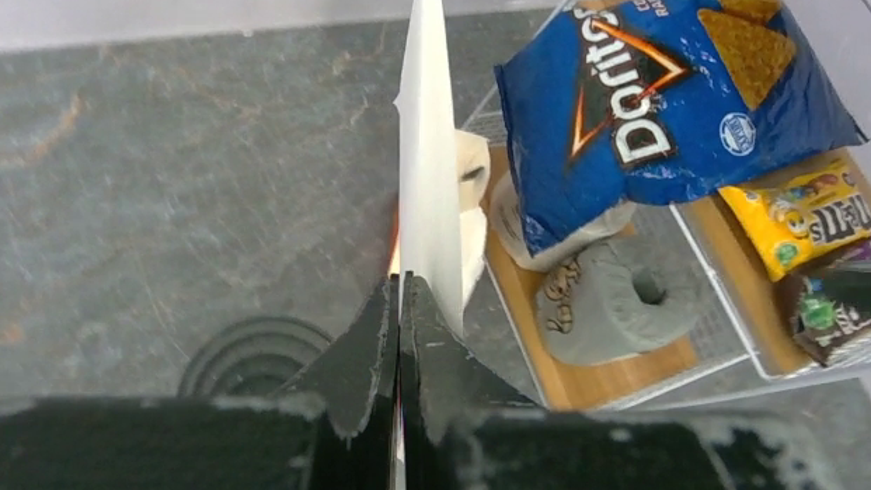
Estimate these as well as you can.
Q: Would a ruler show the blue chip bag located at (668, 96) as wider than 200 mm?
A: no
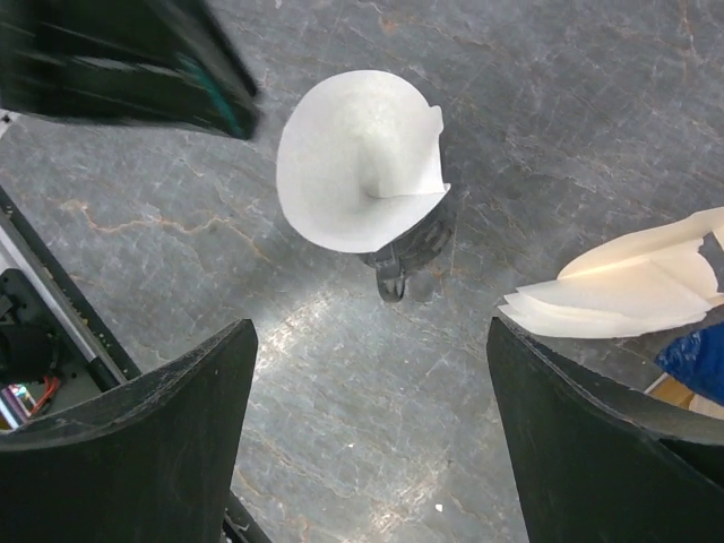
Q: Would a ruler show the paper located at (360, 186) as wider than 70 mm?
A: yes
